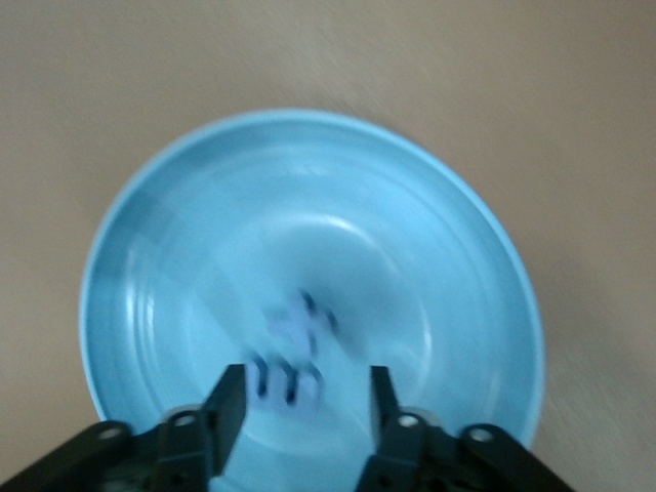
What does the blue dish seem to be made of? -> Plastic
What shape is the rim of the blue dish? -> Round
From the wrist camera, does the plate at pixel [451, 236] show up left or right of the gripper? -> right
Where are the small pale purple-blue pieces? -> They are on the blue dish.
